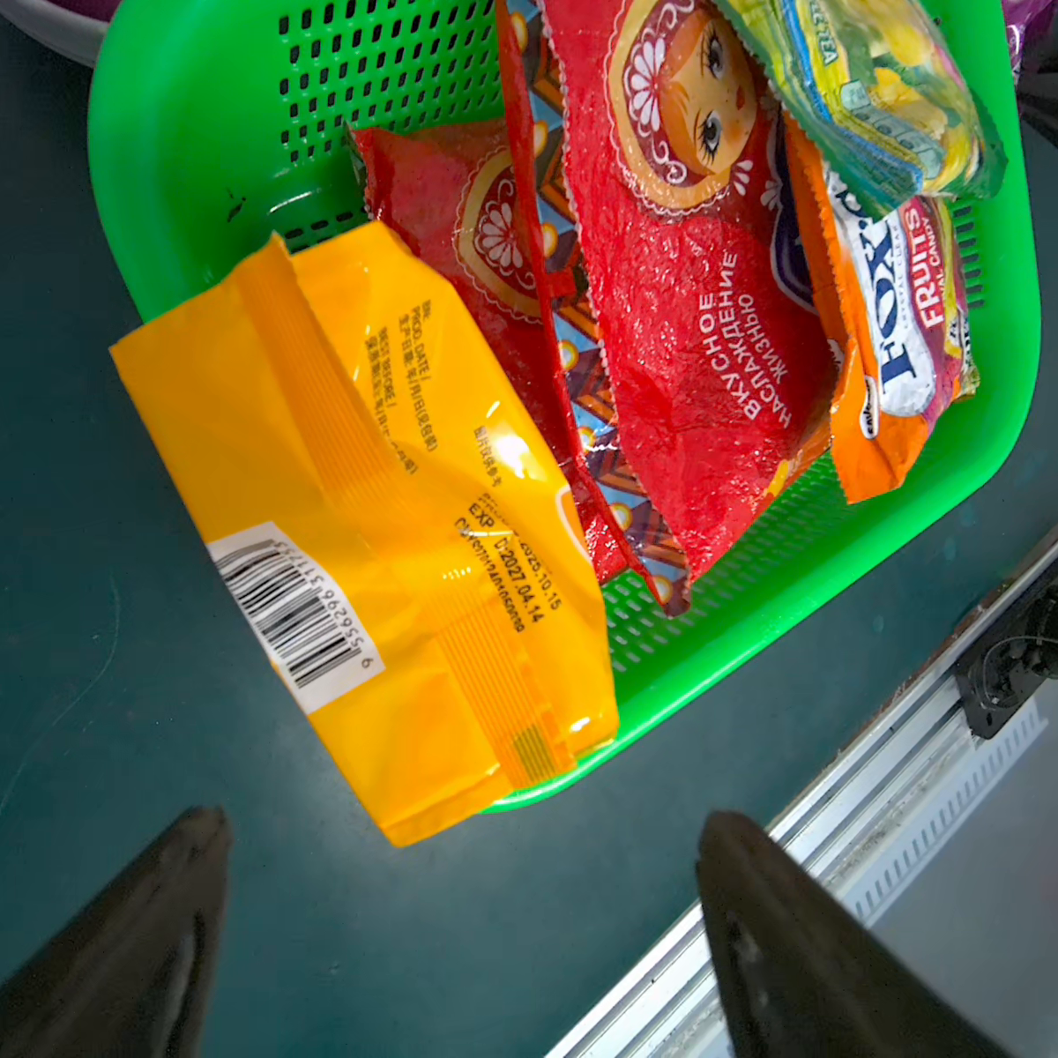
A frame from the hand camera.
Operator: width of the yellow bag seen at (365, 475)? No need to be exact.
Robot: 8 cm
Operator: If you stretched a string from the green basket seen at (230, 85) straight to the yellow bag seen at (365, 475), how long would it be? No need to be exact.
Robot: 14 cm
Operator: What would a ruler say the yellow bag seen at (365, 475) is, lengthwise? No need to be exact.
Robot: 12 cm
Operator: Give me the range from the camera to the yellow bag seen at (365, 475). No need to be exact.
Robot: 12 cm
